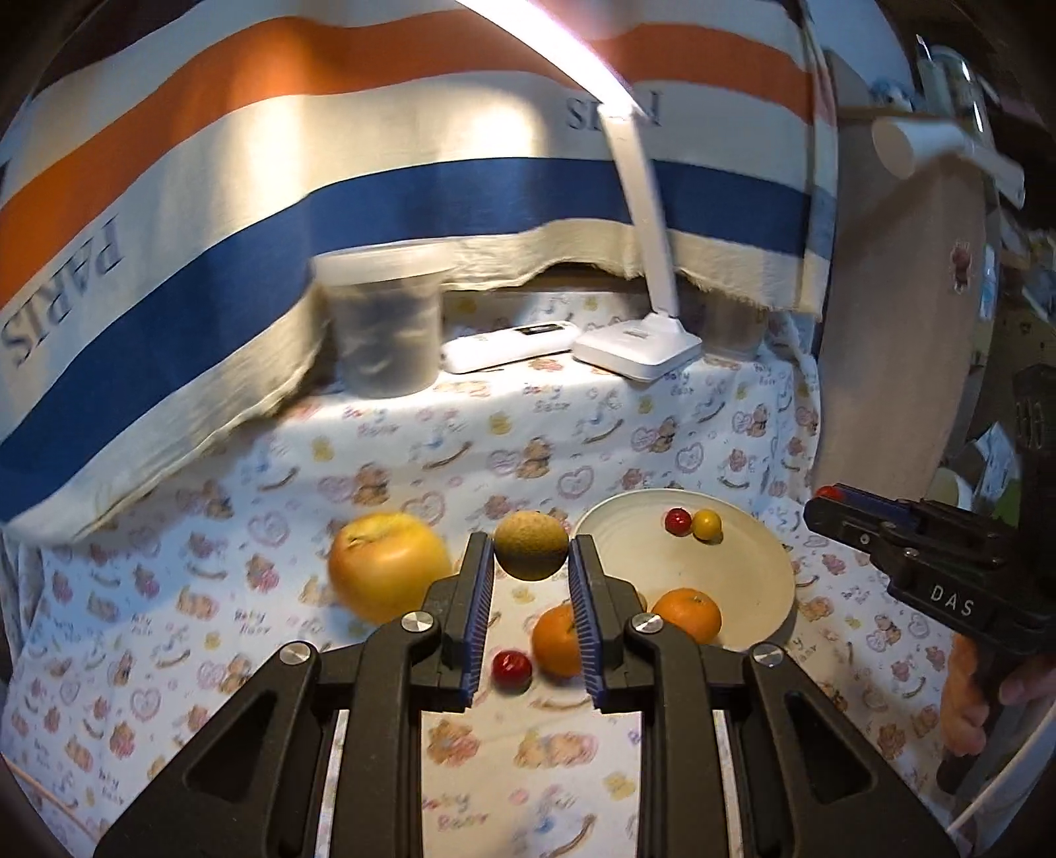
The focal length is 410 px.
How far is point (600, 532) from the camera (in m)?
0.35
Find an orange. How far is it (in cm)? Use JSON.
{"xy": [687, 609], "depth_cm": 23.4}
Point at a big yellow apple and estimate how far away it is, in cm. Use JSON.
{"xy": [383, 564], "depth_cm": 23.9}
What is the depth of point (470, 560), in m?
0.11
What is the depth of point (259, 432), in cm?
24.1
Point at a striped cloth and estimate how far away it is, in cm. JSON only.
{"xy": [368, 132], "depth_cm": 23.1}
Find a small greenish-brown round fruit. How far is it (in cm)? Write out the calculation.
Pixel: (529, 540)
Edge pixels: (531, 511), (531, 581)
Span in pixels = 581 - 511 = 70 px
Physical span ~ 2.2 cm
Depth = focal length * physical span / span in pixels = 410 * 2.2 / 70 = 12.9 cm
